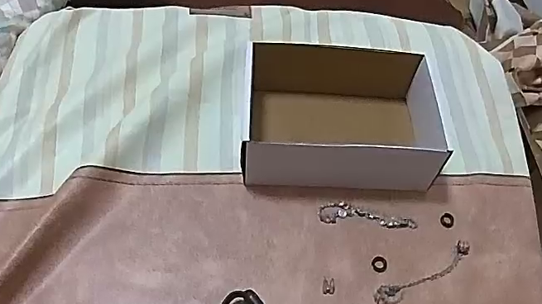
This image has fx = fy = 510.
270 mm wide hole, the cardboard box pass or not
Answer:
Yep
What distance separates the cardboard box from the camera (mm)?
Answer:
507
How far off is the striped cloth located at <126, 90> from whoever took this picture (mm)?
Answer:
515
How far apart are the striped cloth located at <126, 90> and the cardboard box located at <338, 116> in real space, point to point (mm)?
Answer:
223
